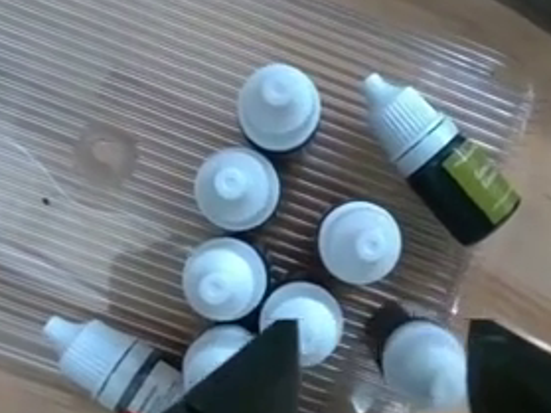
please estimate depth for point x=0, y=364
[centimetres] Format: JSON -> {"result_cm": 17.1}
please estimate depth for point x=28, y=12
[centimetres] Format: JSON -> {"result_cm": 17.3}
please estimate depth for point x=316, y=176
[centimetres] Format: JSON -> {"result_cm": 17.1}
